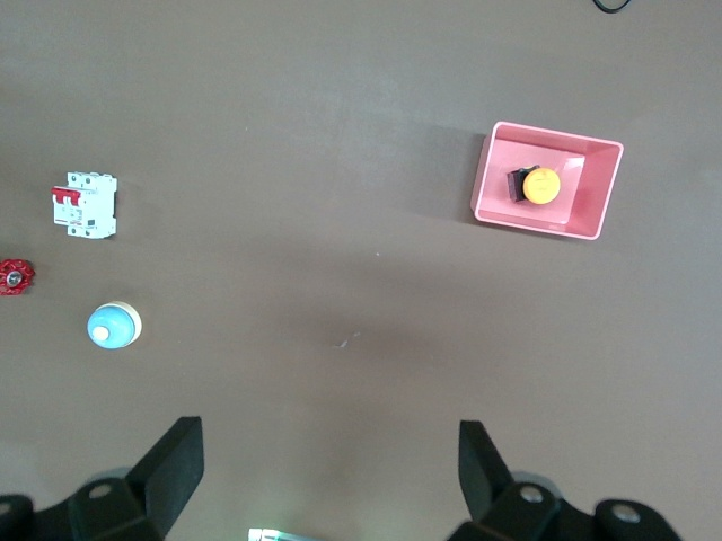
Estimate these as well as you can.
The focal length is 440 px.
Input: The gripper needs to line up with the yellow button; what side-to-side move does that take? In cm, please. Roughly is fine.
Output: right: 21 cm
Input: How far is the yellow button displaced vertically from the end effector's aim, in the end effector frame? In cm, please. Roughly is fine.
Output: up: 12 cm
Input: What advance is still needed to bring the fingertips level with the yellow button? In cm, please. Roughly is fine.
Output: 32 cm
